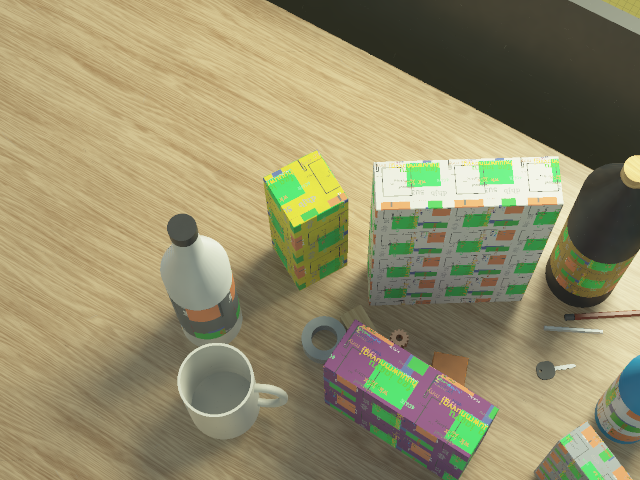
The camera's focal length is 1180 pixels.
depth of the mug near (x=222, y=390): 1.43 m
camera depth of point (x=394, y=365): 1.27 m
the box near (x=406, y=401) distance from the bottle near (x=200, y=284): 0.25 m
straight-line distance the mug near (x=222, y=390) to point (x=527, y=272): 0.39 m
